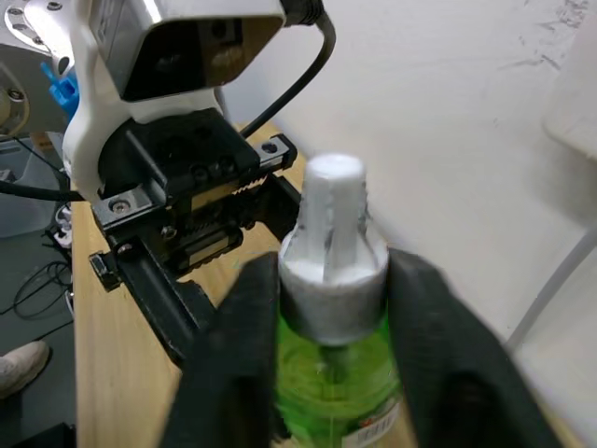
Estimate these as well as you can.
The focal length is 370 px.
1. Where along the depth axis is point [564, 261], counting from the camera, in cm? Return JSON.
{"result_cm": 22.8}
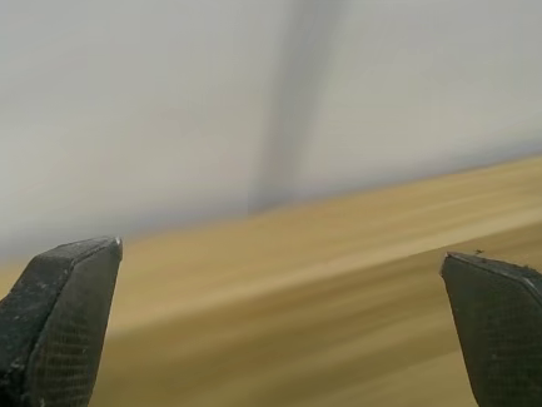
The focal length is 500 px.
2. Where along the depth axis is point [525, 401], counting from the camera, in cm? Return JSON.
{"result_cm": 7.4}
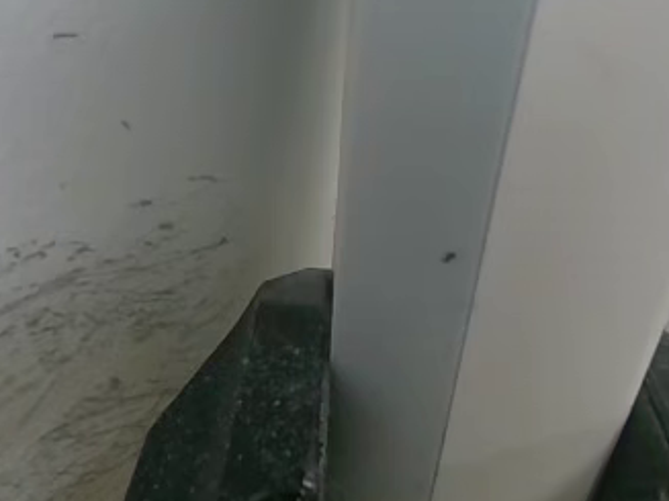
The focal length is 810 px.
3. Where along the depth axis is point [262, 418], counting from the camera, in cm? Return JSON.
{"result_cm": 6.5}
